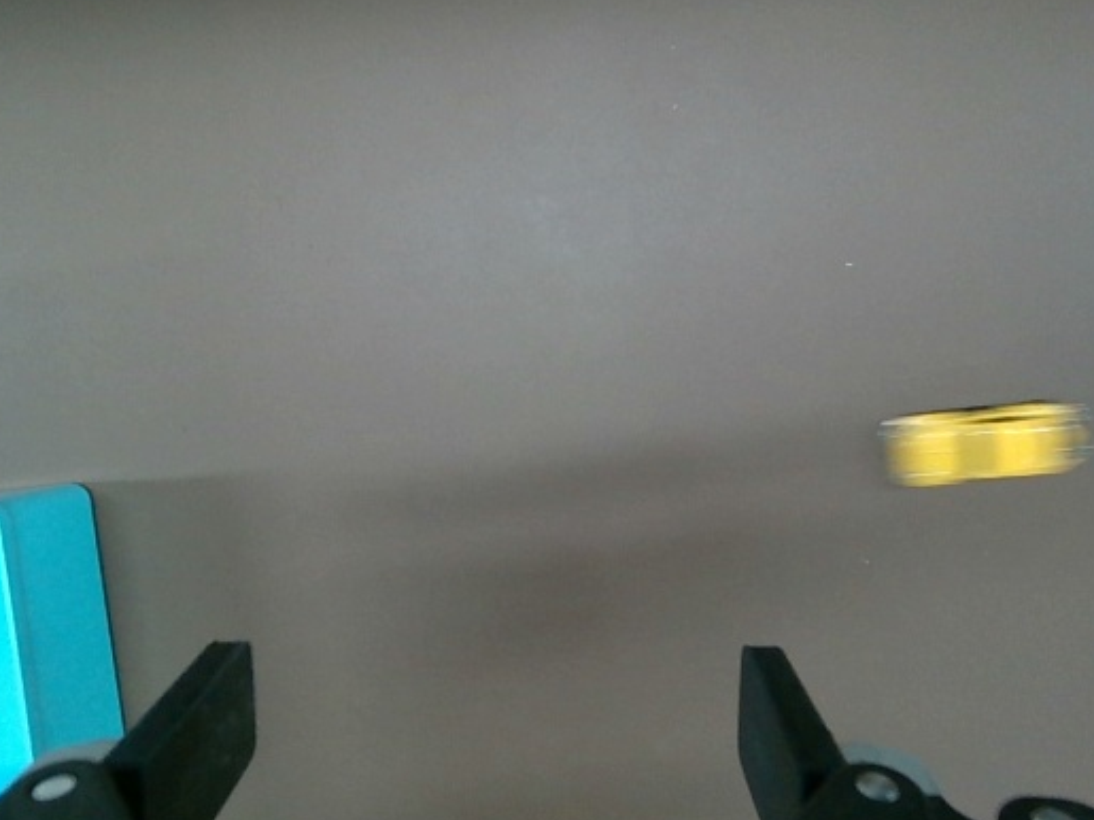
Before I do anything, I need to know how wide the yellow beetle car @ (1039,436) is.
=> I'd put it at 4.8 centimeters.
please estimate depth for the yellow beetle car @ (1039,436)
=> Roughly 53.7 centimeters from the viewpoint.
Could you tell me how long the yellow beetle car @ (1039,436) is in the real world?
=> Around 13.3 centimeters, longest side.
